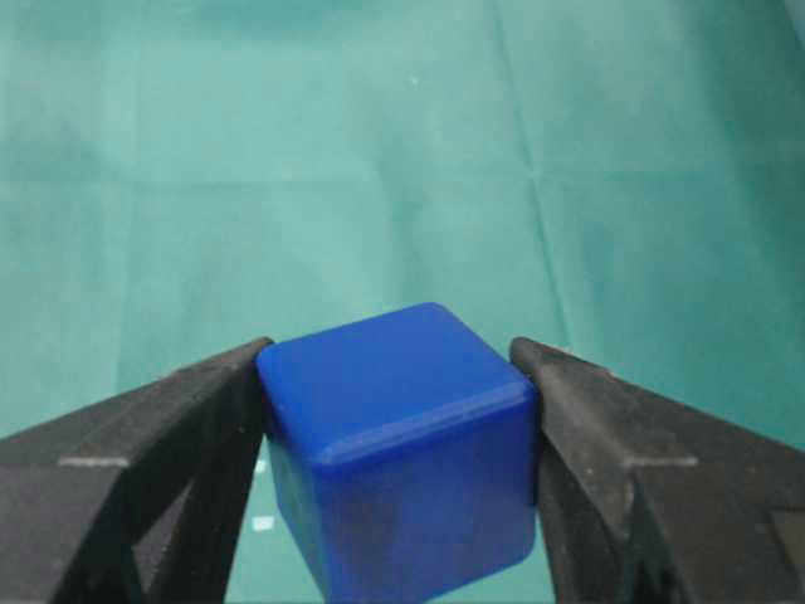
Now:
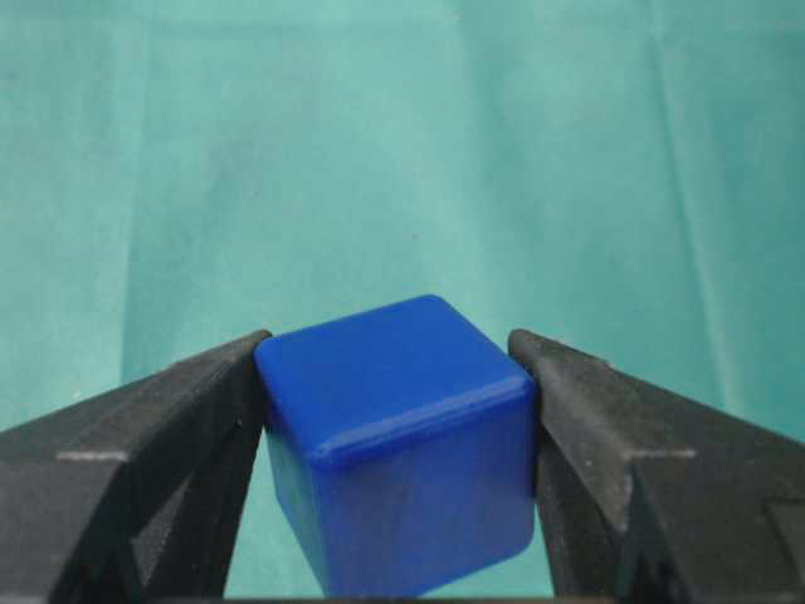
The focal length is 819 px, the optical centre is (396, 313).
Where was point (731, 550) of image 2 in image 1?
on the gripper
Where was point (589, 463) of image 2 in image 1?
on the gripper
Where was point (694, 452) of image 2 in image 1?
on the gripper
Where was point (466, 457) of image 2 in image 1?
moved
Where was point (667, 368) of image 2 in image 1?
hidden
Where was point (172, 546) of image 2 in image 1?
on the gripper
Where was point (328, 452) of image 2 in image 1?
moved
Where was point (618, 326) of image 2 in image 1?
hidden
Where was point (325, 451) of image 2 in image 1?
moved
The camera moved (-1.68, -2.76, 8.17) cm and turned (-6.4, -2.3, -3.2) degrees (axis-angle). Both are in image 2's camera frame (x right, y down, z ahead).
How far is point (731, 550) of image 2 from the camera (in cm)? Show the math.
Match in image 1: it moves with the camera, so can't triangulate
Depth ≈ 7.8 cm
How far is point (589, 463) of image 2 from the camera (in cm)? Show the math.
Match in image 1: it moves with the camera, so can't triangulate
Depth ≈ 10.5 cm
